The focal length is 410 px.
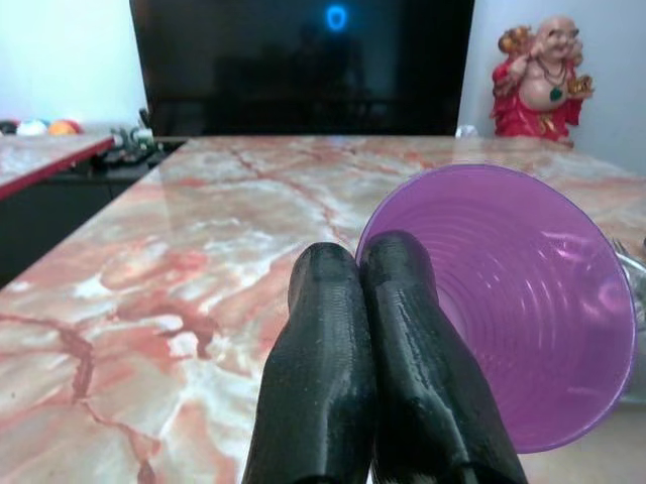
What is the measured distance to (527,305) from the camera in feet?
0.453

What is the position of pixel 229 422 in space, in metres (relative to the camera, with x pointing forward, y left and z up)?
(0.241, 0.058, -0.109)

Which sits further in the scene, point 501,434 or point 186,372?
point 186,372

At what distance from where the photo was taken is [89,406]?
0.251 metres

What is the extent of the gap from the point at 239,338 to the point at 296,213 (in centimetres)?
25.8

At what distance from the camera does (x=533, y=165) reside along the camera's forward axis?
30.19 inches

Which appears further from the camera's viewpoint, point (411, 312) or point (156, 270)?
point (156, 270)

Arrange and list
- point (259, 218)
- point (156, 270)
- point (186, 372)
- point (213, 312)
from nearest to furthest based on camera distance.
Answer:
point (186, 372) < point (213, 312) < point (156, 270) < point (259, 218)

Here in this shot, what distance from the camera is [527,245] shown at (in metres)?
0.134

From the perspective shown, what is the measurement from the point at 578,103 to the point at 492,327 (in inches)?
58.65

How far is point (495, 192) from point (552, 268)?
31 millimetres

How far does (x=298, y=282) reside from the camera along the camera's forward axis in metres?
0.097

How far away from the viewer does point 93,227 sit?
0.502 metres

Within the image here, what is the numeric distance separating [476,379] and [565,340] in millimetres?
80

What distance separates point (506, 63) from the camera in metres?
1.288

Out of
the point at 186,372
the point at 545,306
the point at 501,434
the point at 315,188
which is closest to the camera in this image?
the point at 501,434

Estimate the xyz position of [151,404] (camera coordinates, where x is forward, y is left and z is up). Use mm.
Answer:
(253, 110, -103)

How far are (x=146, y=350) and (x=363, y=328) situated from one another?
0.902 ft

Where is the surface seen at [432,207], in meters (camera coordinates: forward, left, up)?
(0.133, -0.034, 0.011)

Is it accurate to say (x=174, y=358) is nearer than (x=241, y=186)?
Yes

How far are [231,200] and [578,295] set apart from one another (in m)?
0.517

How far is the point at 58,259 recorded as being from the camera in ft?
1.397

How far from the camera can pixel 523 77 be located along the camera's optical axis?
128.1 cm
